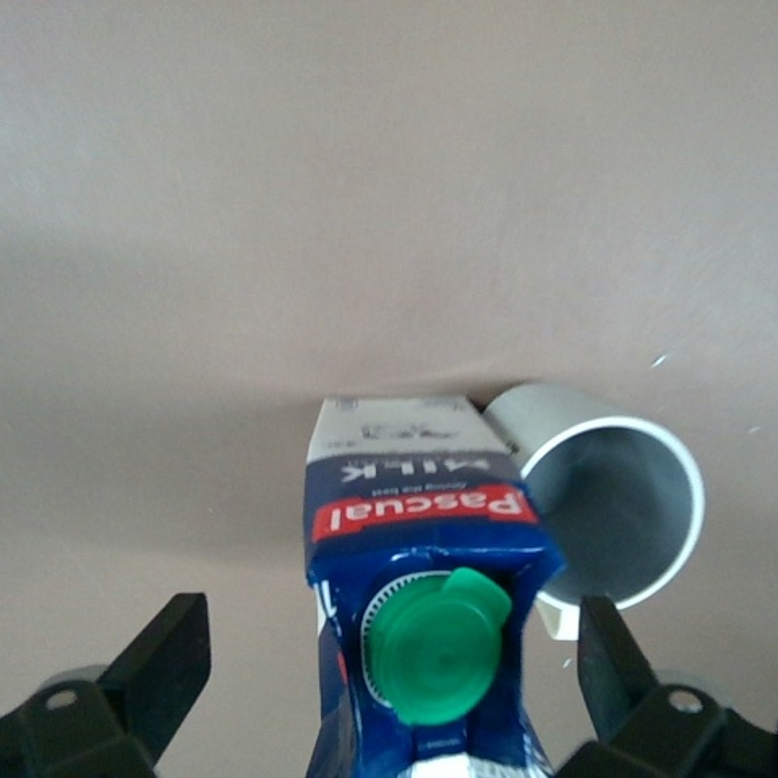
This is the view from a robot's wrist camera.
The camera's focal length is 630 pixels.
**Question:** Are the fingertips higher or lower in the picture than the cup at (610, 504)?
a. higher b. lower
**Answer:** b.

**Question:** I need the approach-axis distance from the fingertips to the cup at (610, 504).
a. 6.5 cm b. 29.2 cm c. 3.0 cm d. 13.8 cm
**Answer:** d.

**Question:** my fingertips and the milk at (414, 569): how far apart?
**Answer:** 1.9 cm.

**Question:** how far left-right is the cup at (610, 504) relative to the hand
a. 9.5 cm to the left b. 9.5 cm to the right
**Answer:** b.

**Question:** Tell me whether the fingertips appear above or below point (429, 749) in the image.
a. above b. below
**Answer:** a.

